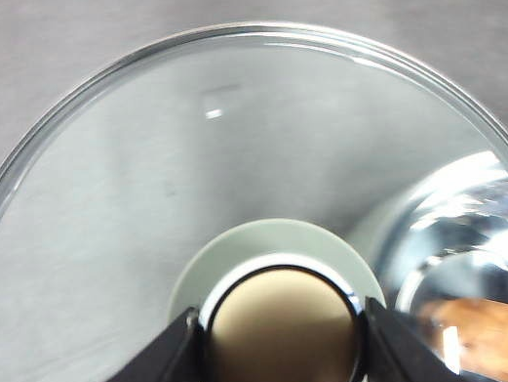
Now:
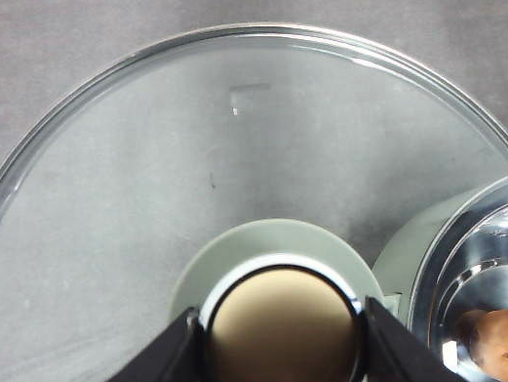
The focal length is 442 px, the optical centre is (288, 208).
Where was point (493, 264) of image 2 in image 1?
[450, 253]
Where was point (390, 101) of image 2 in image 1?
[342, 96]
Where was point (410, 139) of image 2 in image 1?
[366, 133]
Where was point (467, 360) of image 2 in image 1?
hidden
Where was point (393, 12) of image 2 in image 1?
[339, 7]
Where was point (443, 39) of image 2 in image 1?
[391, 31]
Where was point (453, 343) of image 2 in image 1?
hidden
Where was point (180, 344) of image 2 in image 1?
on the gripper
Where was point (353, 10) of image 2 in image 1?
[299, 7]
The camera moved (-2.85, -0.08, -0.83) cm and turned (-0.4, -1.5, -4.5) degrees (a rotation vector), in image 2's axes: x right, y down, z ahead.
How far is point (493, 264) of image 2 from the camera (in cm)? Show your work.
In image 1: (450, 253)
Lens distortion: small
Corrected for the turn = (450, 253) rotated by (0.4, 1.5, 4.5) degrees = (459, 263)
Shift in x = 459 - 493 = -34 px
Pixels from centre = 459 - 288 = 171 px
Depth = (focal length × move right - pixels from centre × move ahead) / shift = (442 × (-2.85) - 171 × (-0.83)) / (-34) = (-1259.7 - (-141.93)) / (-34) = -1117.77 / (-34) = 32.9 cm
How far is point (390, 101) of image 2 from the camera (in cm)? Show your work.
In image 1: (342, 96)
Lens distortion: small
Corrected for the turn = (342, 96) rotated by (0.4, 1.5, 4.5) degrees = (363, 97)
Shift in x = 363 - 390 = -27 px
Pixels from centre = 363 - 288 = 75 px
Depth = (focal length × move right - pixels from centre × move ahead) / shift = (442 × (-2.85) - 75 × (-0.83)) / (-27) = (-1259.7 - (-62.25)) / (-27) = -1197.45 / (-27) = 44.4 cm
